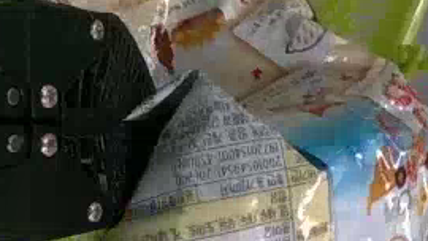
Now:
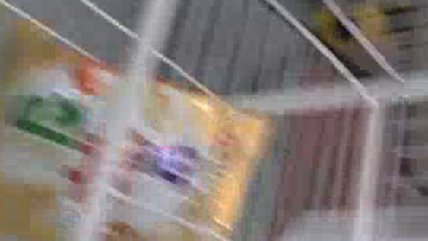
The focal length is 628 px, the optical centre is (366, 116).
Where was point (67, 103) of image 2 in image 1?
out of view
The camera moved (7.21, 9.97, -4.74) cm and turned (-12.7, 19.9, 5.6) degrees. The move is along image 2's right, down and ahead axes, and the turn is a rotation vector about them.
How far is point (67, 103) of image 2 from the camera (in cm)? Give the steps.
Match in image 1: out of view, so can't triangulate
Depth ≈ 51.4 cm
